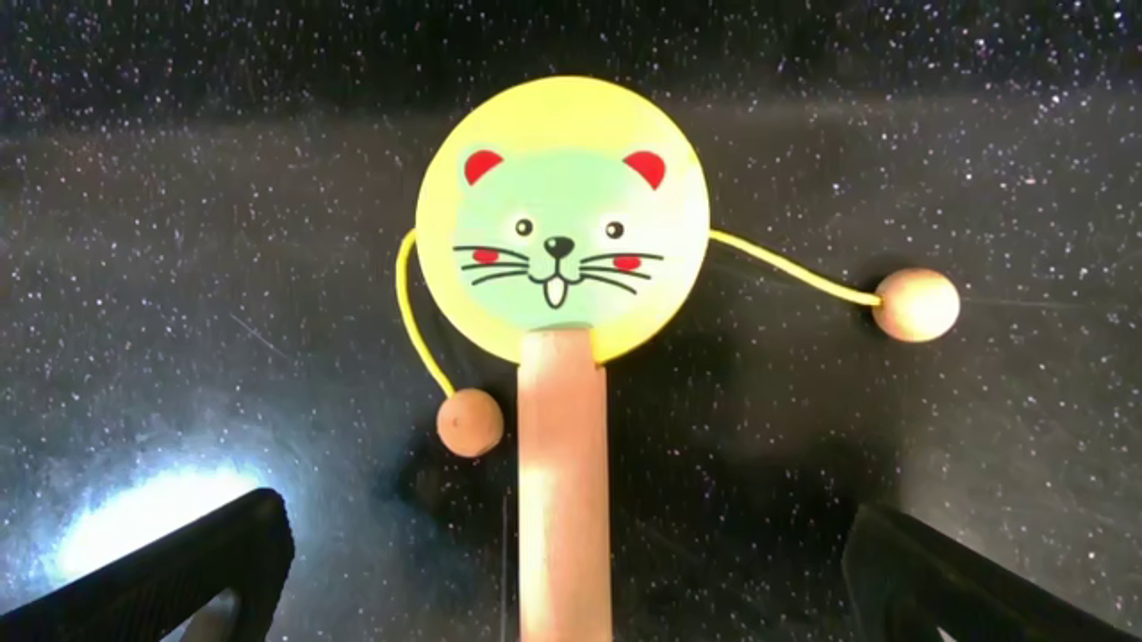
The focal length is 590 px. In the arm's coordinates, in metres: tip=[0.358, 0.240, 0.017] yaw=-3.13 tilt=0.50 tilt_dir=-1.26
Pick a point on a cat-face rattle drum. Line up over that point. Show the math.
Cat-face rattle drum: at (561, 238)
Going straight down, the gripper lands at: (569, 505)
Gap right in the picture ≈ -0.001 m
Gap up in the picture ≈ 0.044 m
Picture right, in the arm's axes = (cos(yaw), sin(yaw)) = (cos(-3.13), sin(-3.13)) = (-1.000, -0.012)
Picture up, in the arm's axes = (-sin(yaw), cos(yaw)) = (0.012, -1.000)
Move = gap right × picture right + gap up × picture up = -0.001 × (-1.000, -0.012) + 0.044 × (0.012, -1.000) = (0.002, -0.044) m
Goal = tip + move = (0.358, 0.240) + (0.002, -0.044) = (0.360, 0.196) m
Length of the move = √(0.002² + (-0.044)²) = 0.044 m
Already lined up (within 0.02 m)? 0.044 ≥ 0.02, so no
